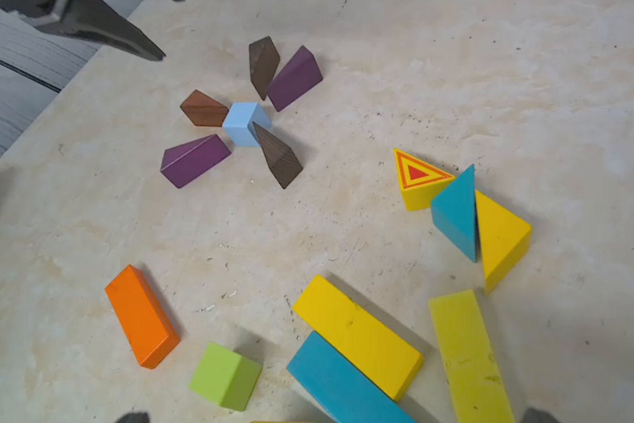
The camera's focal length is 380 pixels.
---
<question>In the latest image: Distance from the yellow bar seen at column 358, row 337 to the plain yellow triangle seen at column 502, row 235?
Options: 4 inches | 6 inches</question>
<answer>4 inches</answer>
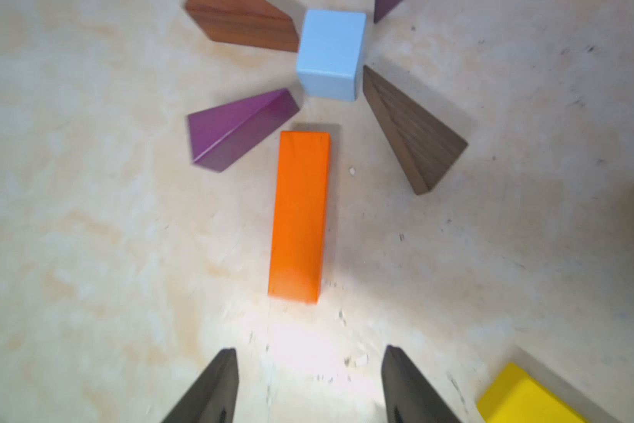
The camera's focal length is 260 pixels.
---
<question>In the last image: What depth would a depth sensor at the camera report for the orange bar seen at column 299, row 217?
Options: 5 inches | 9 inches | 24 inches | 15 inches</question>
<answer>5 inches</answer>
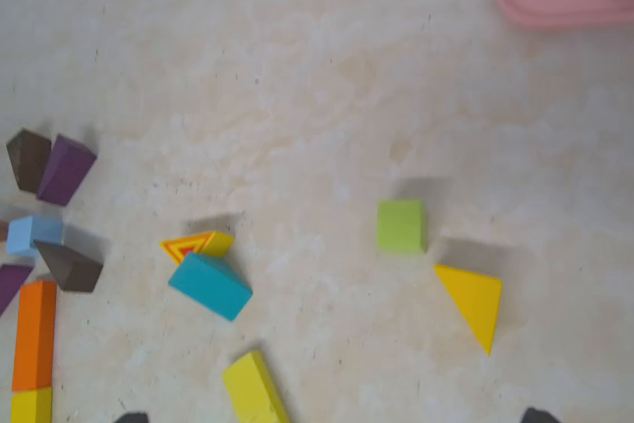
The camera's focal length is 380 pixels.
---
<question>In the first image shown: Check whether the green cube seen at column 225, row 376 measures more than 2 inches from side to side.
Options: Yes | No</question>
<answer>No</answer>
